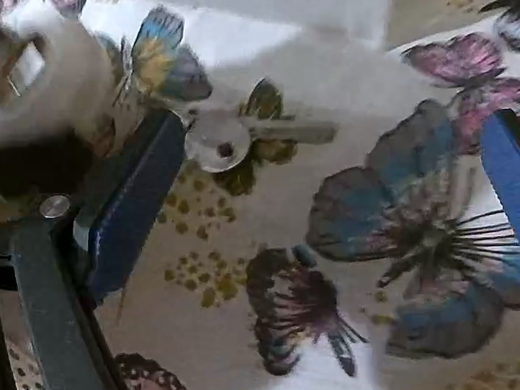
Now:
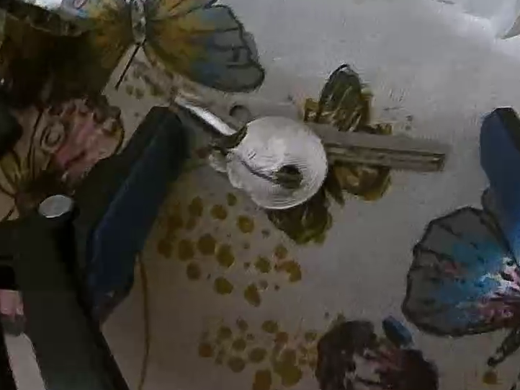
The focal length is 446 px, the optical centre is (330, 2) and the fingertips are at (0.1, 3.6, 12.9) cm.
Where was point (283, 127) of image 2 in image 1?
[222, 120]
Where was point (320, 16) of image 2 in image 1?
[250, 48]
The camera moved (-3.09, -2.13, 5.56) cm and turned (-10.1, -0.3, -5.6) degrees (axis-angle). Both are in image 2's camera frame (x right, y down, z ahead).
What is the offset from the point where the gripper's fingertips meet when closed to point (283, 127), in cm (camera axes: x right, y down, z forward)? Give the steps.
Same point in image 1: (222, 120)
Lens distortion: small
With the camera's turn undone = (222, 120) rotated by (10.1, 0.3, 5.6) degrees = (221, 28)
Parallax in y = 28 - 127 = -99 px
Pixels from centre = 28 - 2 = 26 px
Depth = (focal length * move down - pixels from centre * move ahead) / parallax = (446 * (-2.13) - 26 * 5.56) / (-99) = (-949.98 - 144.56) / (-99) = -1094.54 / (-99) = 11.1 cm
Right of the camera = (x - centre x) * depth / focal length = (283 - 330) * 11.1 / 446 = -1.2 cm
Down from the camera = (y - centre y) * depth / focal length = (127 - 2) * 11.1 / 446 = 3.1 cm
Offset = (right, down, depth) - fingertips = (-1.2, 3.1, 11.1) - (0.1, 3.6, 12.9) = (-1.3, -0.5, -1.8) cm
Would the fingertips close on that exact spot? yes
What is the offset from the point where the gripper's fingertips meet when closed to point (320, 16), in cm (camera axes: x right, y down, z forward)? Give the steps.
Same point in image 1: (250, 48)
Lens distortion: small
With the camera's turn undone = (250, 48) rotated by (10.1, 0.3, 5.6) degrees = (252, -39)
Parallax in x = 252 - 320 = -68 px
Pixels from centre = 252 - 330 = -78 px
Depth = (focal length * move right - pixels from centre * move ahead) / parallax = (446 * (-3.09) - (-78) * 5.56) / (-68) = (-1378.14 - (-433.68)) / (-68) = -944.46 / (-68) = 13.9 cm
Right of the camera = (x - centre x) * depth / focal length = (320 - 330) * 13.9 / 446 = -0.3 cm
Down from the camera = (y - centre y) * depth / focal length = (16 - 2) * 13.9 / 446 = 0.4 cm
Offset = (right, down, depth) - fingertips = (-0.3, 0.4, 13.9) - (0.1, 3.6, 12.9) = (-0.4, -3.2, 1.0) cm
Would the fingertips close on that exact spot? no
